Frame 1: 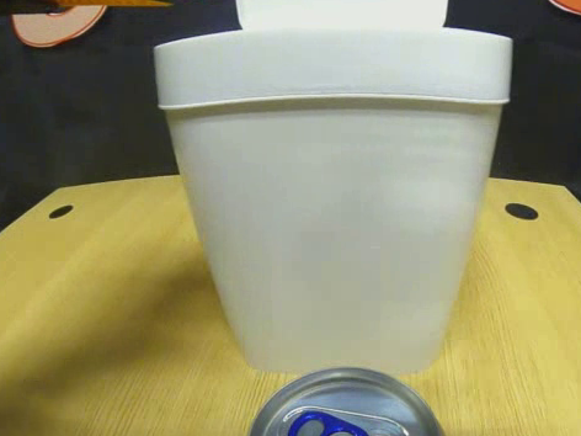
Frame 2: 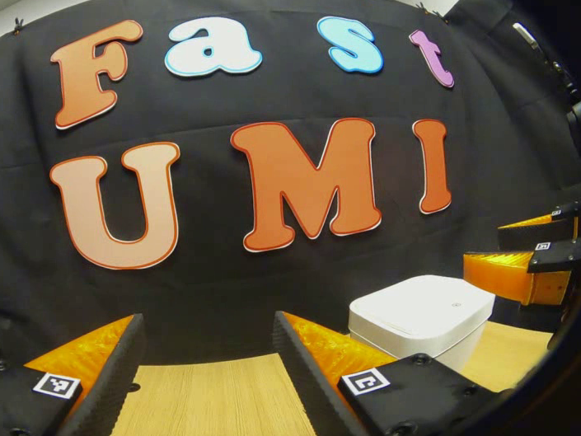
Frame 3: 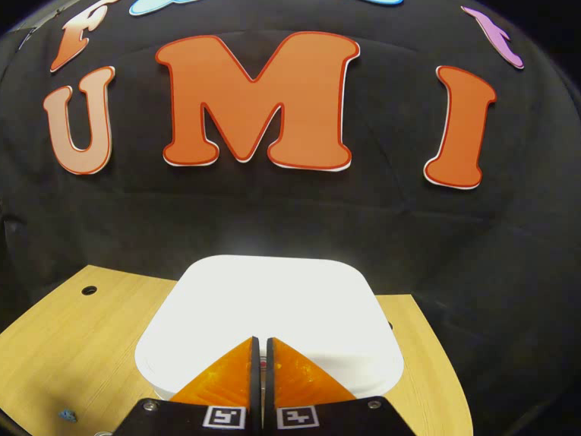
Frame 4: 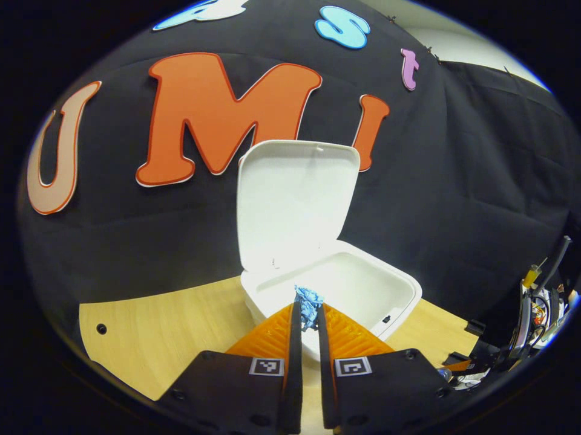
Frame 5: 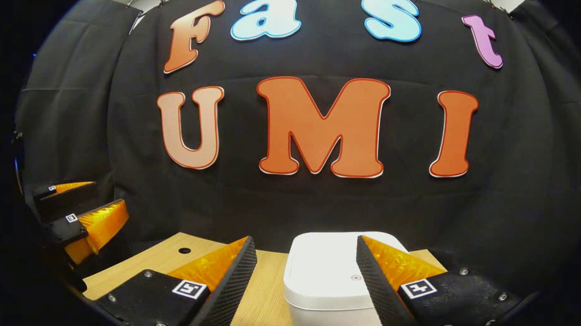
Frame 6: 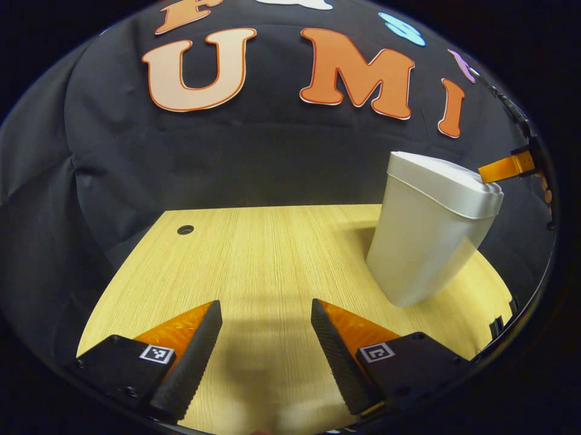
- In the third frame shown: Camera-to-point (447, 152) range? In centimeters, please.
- Close to 39.8 centimetres.
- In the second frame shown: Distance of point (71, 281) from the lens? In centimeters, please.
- Point (71, 281) sits about 46.2 centimetres away.
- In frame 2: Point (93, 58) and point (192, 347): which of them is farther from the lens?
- It's point (192, 347).
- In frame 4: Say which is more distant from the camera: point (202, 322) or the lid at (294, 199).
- Point (202, 322) is the more distant one.
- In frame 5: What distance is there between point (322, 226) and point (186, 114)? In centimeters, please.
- 58.5 centimetres
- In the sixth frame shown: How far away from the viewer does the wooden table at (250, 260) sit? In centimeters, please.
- Looks like 39.9 centimetres.
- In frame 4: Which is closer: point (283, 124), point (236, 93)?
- Point (236, 93), I think.
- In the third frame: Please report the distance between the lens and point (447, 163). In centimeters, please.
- Maybe 40.8 centimetres.
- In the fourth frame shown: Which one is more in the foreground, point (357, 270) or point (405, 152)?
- That would be point (357, 270).
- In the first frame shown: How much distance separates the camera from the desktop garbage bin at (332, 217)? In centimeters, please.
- It's roughly 20.9 centimetres from the lens.
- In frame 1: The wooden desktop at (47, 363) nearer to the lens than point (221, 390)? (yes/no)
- No.
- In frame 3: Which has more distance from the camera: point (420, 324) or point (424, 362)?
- Point (420, 324), it's more distant.
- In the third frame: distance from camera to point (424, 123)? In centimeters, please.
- Around 38.0 centimetres.
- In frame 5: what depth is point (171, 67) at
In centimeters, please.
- I'd estimate 53.8 centimetres.
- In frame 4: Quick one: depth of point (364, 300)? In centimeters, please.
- Point (364, 300) sits about 30.1 centimetres away.
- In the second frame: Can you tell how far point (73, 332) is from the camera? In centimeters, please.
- 44.9 centimetres or so.
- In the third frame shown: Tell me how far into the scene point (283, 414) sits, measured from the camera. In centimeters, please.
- Somewhere near 5.7 centimetres.
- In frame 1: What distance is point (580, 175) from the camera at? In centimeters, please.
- Close to 55.1 centimetres.
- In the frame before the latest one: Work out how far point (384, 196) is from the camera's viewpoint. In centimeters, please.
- Depth: 52.9 centimetres.
